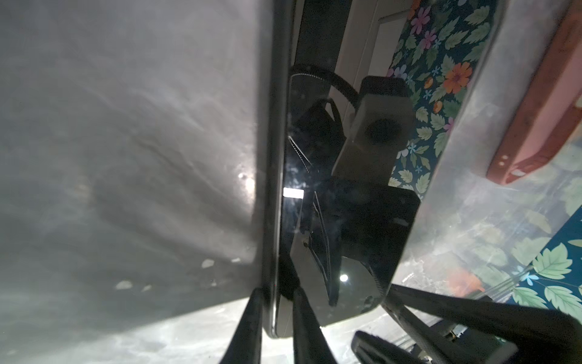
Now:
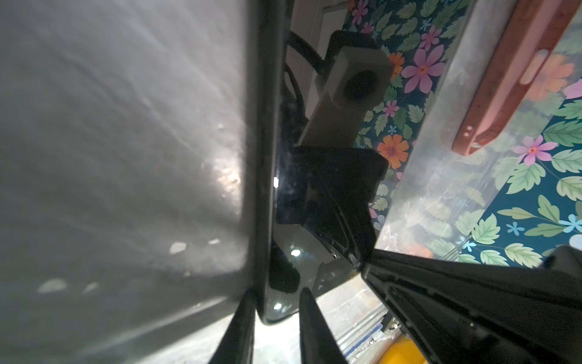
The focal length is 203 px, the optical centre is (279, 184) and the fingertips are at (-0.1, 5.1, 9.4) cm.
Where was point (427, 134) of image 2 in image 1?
[450, 165]
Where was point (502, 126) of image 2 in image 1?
[555, 151]
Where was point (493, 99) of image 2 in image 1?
[533, 128]
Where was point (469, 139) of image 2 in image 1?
[506, 169]
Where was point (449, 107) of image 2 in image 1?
[477, 138]
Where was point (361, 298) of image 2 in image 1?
[385, 320]
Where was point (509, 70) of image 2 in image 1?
[549, 100]
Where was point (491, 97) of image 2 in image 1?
[530, 127]
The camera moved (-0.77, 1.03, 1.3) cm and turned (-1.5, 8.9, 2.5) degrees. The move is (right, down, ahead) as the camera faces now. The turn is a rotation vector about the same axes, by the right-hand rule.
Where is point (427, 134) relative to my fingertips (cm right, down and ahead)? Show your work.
Match in image 1: (450, 165)
Lens distortion: small
Corrected for the turn = (450, 165) rotated by (1.5, -8.9, -2.5) degrees = (401, 156)
Parallax in x = 401 - 427 = -26 px
Pixels from centre = 401 - 279 = 122 px
Depth = (focal length * move right - pixels from centre * move ahead) / parallax = (203 * (-0.77) - 122 * 1.3) / (-26) = (-156.31 - 158.6) / (-26) = -314.91 / (-26) = 12.1 cm
Right of the camera ≈ 8.9 cm
Down from the camera ≈ -2.8 cm
Offset = (right, down, depth) - fingertips = (8.9, -2.8, 12.1) - (-0.1, 5.1, 9.4) = (9.0, -7.9, 2.7) cm
Between the fingers? no
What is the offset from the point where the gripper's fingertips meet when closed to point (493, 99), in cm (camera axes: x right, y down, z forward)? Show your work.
Match in image 1: (533, 128)
Lens distortion: small
Corrected for the turn = (533, 128) rotated by (1.5, -8.9, -2.5) degrees = (464, 123)
Parallax in x = 464 - 493 = -29 px
Pixels from centre = 464 - 279 = 185 px
Depth = (focal length * move right - pixels from centre * move ahead) / parallax = (203 * (-0.77) - 185 * 1.3) / (-29) = (-156.31 - 240.5) / (-29) = -396.81 / (-29) = 13.7 cm
Right of the camera ≈ 14.6 cm
Down from the camera ≈ -5.4 cm
Offset = (right, down, depth) - fingertips = (14.6, -5.4, 13.7) - (-0.1, 5.1, 9.4) = (14.7, -10.5, 4.3) cm
Between the fingers? no
